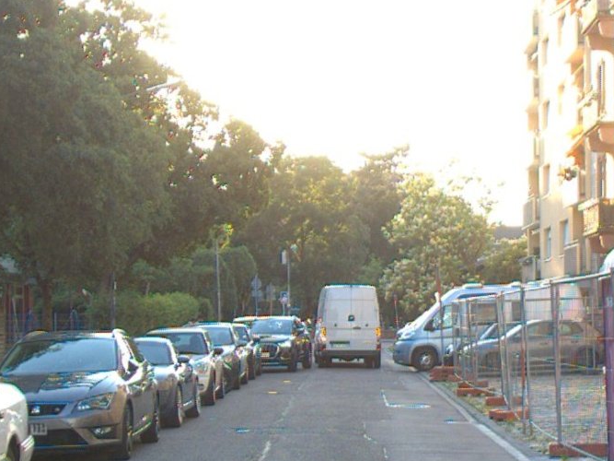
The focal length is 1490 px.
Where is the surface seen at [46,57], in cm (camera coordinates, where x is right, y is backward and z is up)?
(-467, -2732, 295)

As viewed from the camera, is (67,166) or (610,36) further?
(610,36)

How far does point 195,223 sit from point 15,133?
1055 inches

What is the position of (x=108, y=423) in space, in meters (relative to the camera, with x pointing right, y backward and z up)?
(-2.19, -16.58, -2.04)

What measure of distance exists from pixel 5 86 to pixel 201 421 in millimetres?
7024

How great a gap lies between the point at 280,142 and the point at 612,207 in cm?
1323

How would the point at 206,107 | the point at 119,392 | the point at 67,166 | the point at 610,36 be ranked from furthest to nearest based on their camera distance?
the point at 206,107 > the point at 610,36 > the point at 67,166 > the point at 119,392

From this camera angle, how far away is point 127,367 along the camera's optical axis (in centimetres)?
1779

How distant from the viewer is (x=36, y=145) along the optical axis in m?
27.9

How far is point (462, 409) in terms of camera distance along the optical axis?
89.4 feet

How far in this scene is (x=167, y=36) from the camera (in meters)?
57.1

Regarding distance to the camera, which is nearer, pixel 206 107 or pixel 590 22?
pixel 590 22

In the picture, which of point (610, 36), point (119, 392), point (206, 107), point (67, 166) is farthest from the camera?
point (206, 107)

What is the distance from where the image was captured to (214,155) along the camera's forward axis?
177 ft

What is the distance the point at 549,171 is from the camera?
68.5 metres

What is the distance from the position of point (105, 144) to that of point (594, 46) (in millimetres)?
23809

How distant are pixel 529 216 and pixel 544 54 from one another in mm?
7423

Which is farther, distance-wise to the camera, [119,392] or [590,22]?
[590,22]

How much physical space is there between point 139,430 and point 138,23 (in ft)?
133

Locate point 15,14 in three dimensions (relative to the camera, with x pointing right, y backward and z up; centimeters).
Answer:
(-544, -2851, 384)

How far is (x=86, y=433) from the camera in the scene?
16316mm

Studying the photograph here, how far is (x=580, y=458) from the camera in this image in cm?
1673

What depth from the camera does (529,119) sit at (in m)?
74.1
